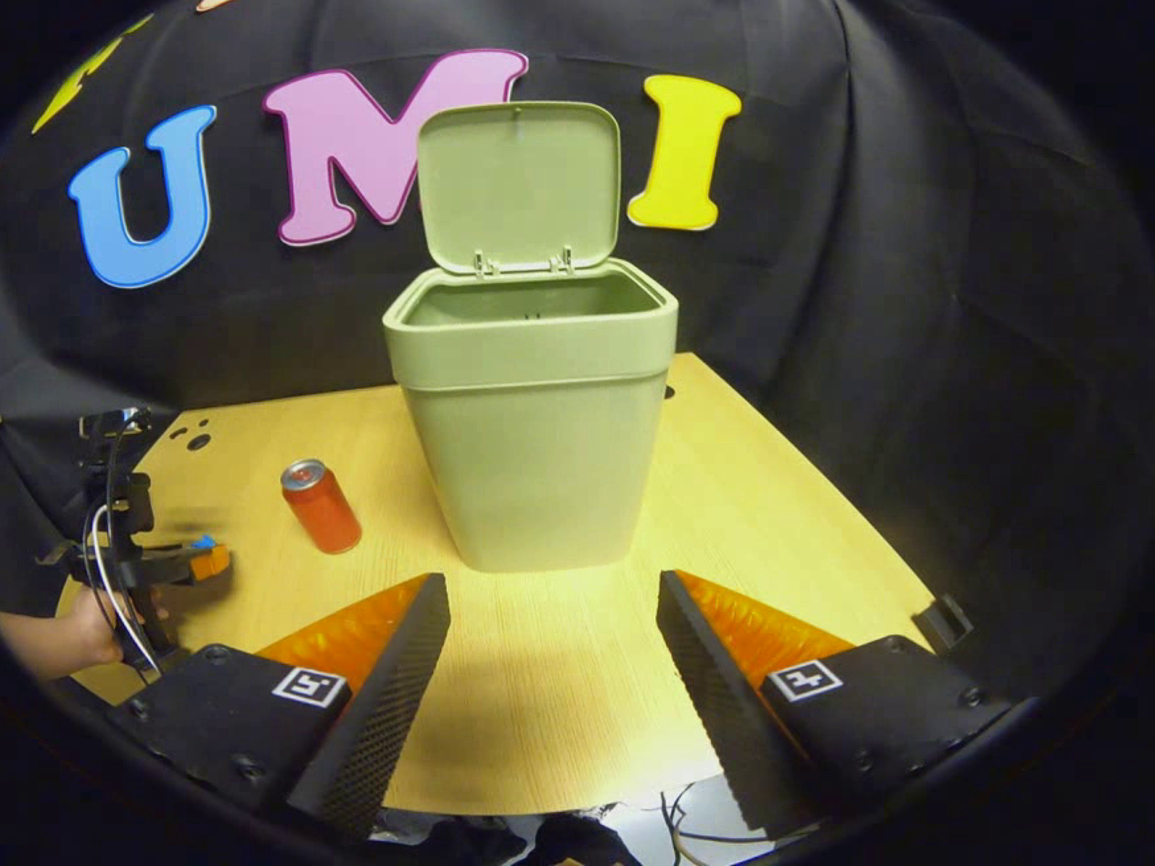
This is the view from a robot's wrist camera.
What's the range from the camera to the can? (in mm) Around 374 mm.
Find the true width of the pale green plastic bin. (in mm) Around 184 mm.
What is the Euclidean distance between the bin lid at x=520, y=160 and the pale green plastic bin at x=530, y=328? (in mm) Around 232 mm.
